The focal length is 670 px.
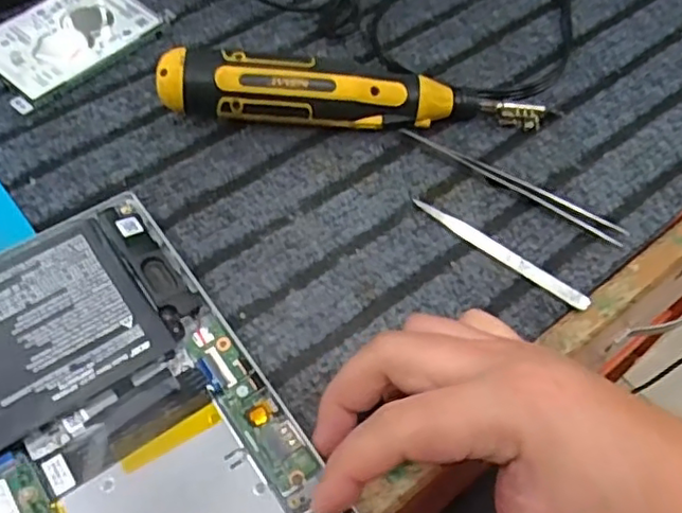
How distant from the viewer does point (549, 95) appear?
0.406 metres

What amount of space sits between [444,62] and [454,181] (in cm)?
9.6

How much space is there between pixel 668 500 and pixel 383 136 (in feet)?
0.781

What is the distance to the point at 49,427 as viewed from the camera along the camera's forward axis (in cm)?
27.5

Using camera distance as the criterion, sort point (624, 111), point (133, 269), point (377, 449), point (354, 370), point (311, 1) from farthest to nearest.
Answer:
point (311, 1) > point (624, 111) > point (133, 269) > point (354, 370) > point (377, 449)

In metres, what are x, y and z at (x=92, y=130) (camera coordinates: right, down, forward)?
(-0.140, -0.071, 0.377)

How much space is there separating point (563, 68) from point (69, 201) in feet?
0.997

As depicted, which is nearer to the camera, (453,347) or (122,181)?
(453,347)

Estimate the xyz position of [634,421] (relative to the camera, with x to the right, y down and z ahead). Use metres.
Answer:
(0.102, 0.057, 0.231)

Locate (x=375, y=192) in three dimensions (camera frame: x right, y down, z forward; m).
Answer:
(0.019, -0.035, 0.361)

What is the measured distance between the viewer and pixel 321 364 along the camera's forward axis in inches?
12.15

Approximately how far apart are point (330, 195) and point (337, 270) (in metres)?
0.048

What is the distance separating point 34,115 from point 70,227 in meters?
0.095

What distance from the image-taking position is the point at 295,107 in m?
0.363

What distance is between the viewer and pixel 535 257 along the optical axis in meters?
0.345

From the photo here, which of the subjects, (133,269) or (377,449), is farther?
(133,269)

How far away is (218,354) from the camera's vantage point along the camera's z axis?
0.961 feet

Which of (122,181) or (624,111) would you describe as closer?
(122,181)

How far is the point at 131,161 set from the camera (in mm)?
366

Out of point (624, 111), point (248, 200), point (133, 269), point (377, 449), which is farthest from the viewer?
point (624, 111)

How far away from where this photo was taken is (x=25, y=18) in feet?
1.350

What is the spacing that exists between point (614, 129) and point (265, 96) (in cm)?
20.4

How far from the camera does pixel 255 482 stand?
10.60 inches
